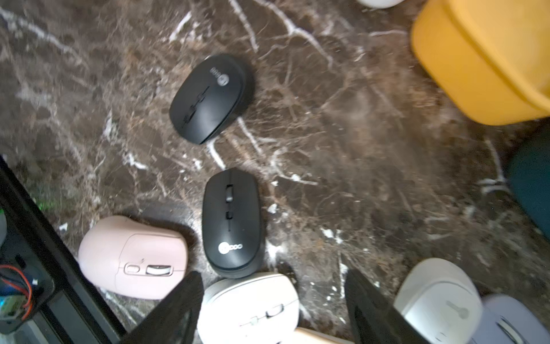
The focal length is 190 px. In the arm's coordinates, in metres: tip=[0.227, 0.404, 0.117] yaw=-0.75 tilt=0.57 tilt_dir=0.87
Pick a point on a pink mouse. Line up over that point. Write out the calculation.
Pink mouse: at (134, 256)
Spot straight below the gripper: (277, 235)
Error right in the image ≈ -0.126 m
Error up in the image ≈ -0.014 m
Image right, in the arm's axes = (cos(yaw), sin(yaw)) = (cos(-0.75), sin(-0.75)) = (0.732, -0.682)
Image up, in the arm's axes = (-sin(yaw), cos(yaw)) = (0.682, 0.732)
Move = error right × image right + error up × image up = -0.126 × (0.732, -0.682) + (-0.014) × (0.682, 0.732) = (-0.102, 0.076) m
Goal = tip + move = (0.227, 0.404) + (-0.102, 0.076) = (0.125, 0.480) m
Distance to move = √((-0.102)² + 0.076²) = 0.127 m
Lined up to begin with (within 0.02 m)? 0.127 ≥ 0.02, so no
